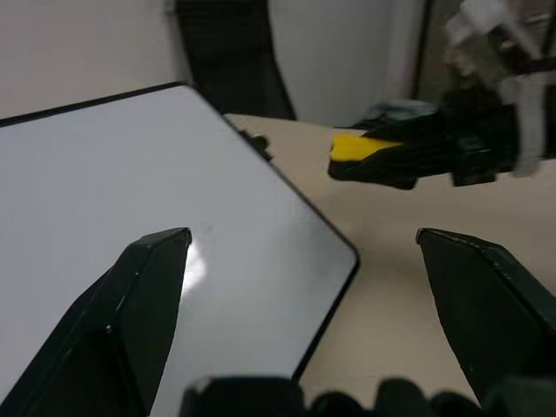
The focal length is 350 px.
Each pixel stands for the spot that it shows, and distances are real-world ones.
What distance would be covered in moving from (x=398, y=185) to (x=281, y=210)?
0.09 meters

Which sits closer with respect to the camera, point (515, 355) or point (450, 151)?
point (515, 355)

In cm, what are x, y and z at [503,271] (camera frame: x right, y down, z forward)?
(4.6, 1.3, 6.9)

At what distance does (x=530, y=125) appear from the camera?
0.635 ft

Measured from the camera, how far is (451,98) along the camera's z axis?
0.723 ft

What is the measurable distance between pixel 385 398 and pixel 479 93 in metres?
0.21

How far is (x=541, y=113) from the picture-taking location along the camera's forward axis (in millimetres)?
190

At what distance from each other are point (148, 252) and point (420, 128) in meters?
0.21

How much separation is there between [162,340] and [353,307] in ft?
0.65

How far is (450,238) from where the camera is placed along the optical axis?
89mm

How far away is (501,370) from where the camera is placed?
67 millimetres

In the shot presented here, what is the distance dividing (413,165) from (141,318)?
0.662 ft

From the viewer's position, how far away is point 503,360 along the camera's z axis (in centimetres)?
6.7

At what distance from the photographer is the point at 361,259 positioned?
297 millimetres

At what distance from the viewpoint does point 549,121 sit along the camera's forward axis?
192mm

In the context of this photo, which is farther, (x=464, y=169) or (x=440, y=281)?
(x=464, y=169)

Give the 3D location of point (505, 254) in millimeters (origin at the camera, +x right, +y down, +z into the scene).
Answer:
(50, 10, 75)

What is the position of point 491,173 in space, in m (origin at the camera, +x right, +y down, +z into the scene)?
(0.134, -0.022, 0.215)

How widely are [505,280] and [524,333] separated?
0.01 metres

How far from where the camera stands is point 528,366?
6.2cm

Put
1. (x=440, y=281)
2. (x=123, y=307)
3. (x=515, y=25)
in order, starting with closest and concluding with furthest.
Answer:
(x=123, y=307)
(x=440, y=281)
(x=515, y=25)

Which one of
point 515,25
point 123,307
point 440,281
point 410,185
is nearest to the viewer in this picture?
point 123,307

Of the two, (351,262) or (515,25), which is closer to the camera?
(515,25)
